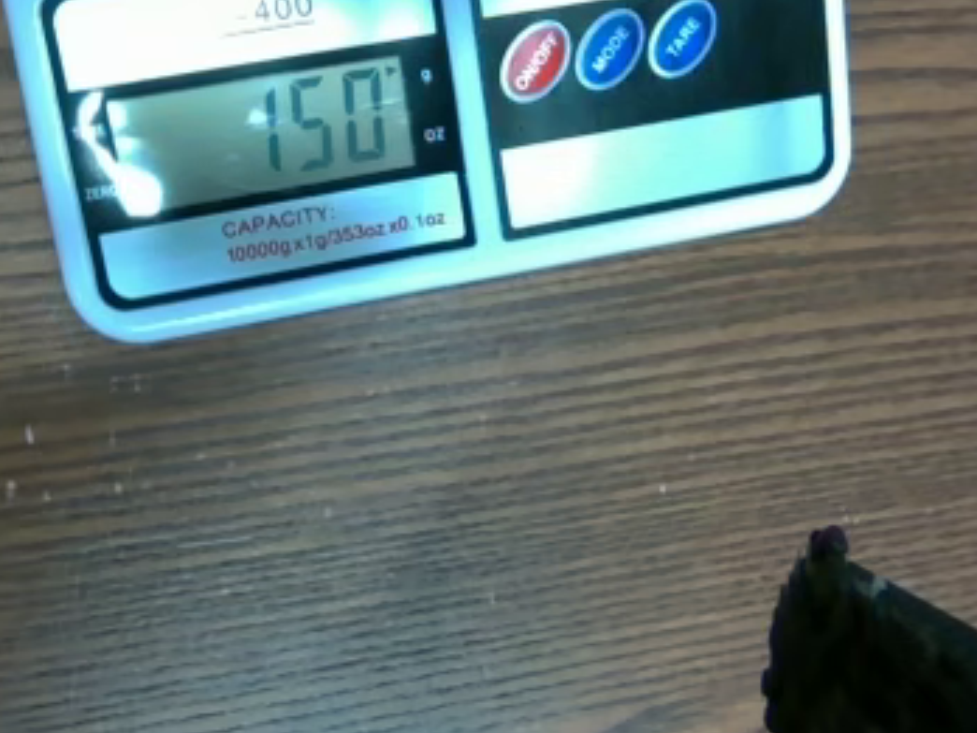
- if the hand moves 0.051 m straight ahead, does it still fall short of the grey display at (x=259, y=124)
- Yes.
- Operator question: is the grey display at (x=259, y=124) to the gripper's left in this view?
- Yes.
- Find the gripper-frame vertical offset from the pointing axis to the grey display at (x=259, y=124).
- Up: 0.025 m.
